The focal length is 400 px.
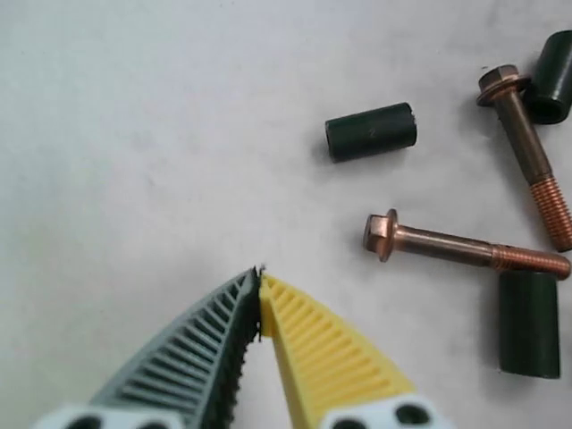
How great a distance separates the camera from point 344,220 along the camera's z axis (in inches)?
7.06

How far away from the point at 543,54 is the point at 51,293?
0.823ft

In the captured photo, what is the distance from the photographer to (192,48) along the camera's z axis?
8.41 inches

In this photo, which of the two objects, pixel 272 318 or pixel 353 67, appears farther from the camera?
pixel 353 67

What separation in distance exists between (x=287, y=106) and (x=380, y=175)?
5.6cm

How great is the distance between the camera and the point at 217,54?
21.0 centimetres

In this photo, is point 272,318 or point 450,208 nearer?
point 272,318

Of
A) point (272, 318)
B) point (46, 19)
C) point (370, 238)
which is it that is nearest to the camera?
point (272, 318)

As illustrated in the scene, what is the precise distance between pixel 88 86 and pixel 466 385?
9.22 inches

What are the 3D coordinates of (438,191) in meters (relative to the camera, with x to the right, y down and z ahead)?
(0.065, -0.011, 0.174)

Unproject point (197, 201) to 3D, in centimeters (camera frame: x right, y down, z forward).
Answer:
(-4.3, -0.7, 19.2)

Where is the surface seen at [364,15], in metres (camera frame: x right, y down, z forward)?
(0.039, -0.102, 0.204)

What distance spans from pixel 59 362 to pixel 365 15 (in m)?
0.220

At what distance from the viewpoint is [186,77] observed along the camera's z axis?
0.689ft

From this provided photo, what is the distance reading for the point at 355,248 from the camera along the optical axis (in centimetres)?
17.7

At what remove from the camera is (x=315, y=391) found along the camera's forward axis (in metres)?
0.087

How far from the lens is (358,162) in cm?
18.6

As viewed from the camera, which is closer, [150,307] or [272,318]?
[272,318]

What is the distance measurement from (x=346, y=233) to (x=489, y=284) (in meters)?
0.062

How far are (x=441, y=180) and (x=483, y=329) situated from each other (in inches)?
2.51

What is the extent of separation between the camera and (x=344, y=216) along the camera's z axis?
0.180 meters

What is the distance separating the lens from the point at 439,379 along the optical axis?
0.162 metres

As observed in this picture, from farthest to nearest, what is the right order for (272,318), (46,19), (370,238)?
(46,19) → (370,238) → (272,318)
